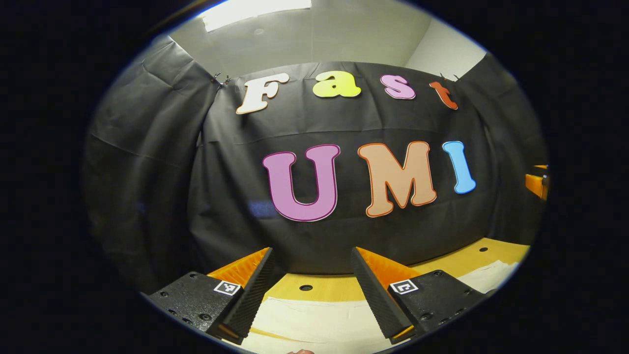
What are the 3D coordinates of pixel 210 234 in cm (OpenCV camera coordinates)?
(-48.7, 29.5, 58.4)

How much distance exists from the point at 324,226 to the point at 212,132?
744 mm

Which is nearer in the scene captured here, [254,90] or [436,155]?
[436,155]

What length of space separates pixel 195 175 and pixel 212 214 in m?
0.24

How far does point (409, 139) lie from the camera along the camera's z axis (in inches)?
21.18

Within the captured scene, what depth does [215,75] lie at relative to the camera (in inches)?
28.75

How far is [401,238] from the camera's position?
51.9 centimetres

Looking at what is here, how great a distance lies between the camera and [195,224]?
0.59 meters

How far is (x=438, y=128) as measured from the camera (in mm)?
530

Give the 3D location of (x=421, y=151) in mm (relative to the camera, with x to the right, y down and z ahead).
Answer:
(446, -133, 529)

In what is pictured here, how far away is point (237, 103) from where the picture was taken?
2.212 ft

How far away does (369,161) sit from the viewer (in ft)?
1.80

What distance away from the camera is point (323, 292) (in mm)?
466

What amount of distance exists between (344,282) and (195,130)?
1.14 m

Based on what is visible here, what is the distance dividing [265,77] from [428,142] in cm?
89.1

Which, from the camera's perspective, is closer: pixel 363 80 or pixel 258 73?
pixel 363 80

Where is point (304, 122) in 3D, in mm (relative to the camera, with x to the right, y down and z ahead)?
(-37, -261, 591)

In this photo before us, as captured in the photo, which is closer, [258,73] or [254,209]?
[254,209]

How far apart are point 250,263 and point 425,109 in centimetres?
85.0

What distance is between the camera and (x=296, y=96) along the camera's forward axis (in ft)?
2.00

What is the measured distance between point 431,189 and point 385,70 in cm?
71.2
